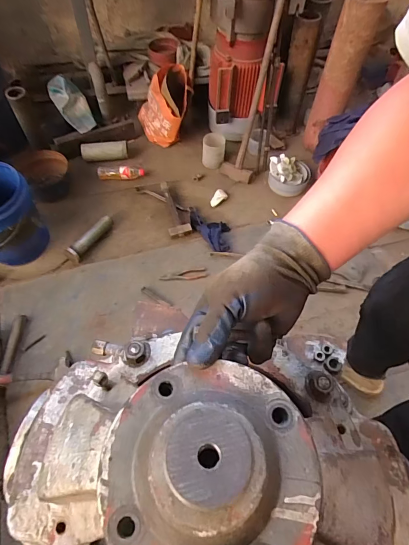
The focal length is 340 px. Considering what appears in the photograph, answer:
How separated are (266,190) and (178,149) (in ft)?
1.637

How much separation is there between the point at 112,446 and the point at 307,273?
22.3 centimetres

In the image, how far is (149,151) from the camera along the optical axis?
1.721 m

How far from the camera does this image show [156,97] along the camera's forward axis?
1603 mm

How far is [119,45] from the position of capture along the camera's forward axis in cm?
188.9

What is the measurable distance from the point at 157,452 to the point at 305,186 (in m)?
1.555

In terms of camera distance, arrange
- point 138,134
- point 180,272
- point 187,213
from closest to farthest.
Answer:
1. point 180,272
2. point 187,213
3. point 138,134

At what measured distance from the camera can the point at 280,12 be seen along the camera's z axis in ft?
4.589

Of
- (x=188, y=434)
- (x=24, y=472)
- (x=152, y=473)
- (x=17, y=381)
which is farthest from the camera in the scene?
(x=17, y=381)

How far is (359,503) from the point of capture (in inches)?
10.54

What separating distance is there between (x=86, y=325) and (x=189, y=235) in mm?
562

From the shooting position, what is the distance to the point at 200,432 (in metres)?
0.171

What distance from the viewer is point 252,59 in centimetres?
152.6

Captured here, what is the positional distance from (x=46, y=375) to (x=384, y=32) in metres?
2.557

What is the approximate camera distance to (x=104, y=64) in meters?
1.856

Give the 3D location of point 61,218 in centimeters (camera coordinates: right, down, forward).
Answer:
(-64.8, -24.3, 155.1)

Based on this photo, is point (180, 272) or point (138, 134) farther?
point (138, 134)

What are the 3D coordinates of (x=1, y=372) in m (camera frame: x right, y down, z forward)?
(-0.683, 0.335, 1.152)

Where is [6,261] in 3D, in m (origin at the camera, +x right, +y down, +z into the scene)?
(-0.799, -0.043, 1.381)

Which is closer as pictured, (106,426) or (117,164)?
(106,426)

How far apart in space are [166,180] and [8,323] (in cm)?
93.3

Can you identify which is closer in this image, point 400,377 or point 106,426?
point 106,426

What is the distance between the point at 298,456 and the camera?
24.9 centimetres
